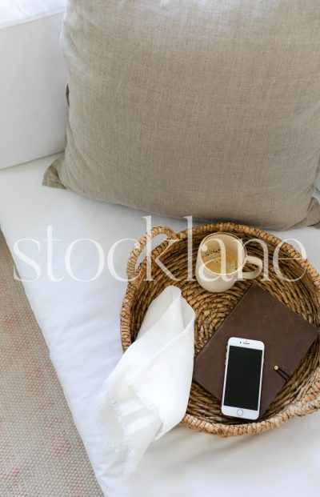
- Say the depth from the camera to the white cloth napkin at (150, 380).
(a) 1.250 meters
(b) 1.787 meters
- a
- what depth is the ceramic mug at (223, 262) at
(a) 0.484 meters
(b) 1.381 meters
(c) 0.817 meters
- b
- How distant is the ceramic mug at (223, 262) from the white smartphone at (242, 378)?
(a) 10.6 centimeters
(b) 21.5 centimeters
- b
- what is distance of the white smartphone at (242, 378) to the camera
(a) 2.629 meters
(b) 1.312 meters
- b
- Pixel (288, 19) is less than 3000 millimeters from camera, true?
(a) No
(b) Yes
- b
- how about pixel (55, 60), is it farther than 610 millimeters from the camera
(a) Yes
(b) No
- a
